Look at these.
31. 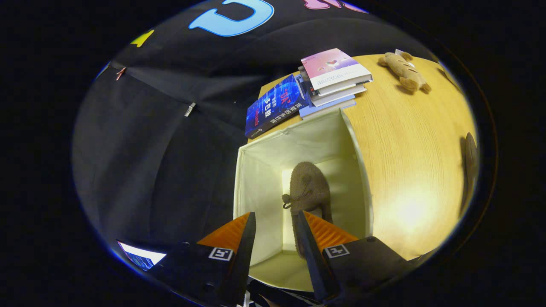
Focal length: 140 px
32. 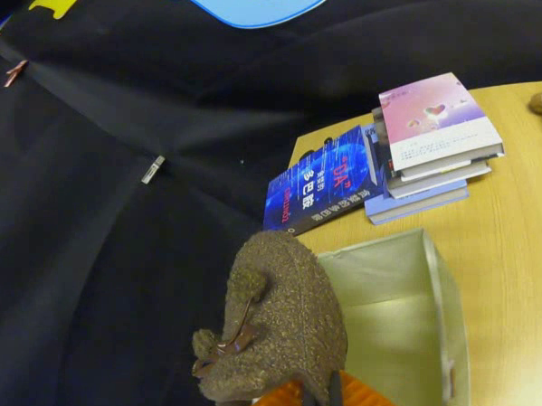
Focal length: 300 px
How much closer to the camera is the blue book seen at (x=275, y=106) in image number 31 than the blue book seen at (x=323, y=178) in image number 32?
116 millimeters

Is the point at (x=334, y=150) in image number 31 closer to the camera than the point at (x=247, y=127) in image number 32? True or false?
True

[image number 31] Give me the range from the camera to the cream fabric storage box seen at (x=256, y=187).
Around 263 millimeters

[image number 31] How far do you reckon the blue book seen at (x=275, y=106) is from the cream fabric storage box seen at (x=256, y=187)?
Around 314 millimeters

